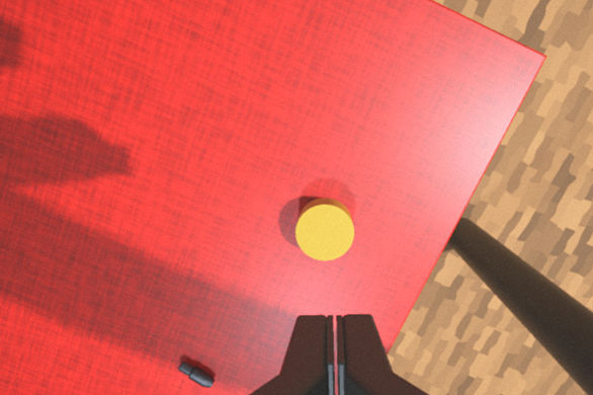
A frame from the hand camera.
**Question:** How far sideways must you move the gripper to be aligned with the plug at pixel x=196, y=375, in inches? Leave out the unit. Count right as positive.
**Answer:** -5

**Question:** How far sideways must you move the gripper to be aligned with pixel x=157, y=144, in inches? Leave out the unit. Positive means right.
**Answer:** -6

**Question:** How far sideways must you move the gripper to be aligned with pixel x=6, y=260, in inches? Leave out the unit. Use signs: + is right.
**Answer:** -12

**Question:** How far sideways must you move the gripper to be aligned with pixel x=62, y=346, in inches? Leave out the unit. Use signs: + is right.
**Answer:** -11

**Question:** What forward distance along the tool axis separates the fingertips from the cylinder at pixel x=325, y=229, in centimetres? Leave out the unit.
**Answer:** 23

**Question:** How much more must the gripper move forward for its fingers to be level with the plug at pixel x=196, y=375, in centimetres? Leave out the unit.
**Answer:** 24

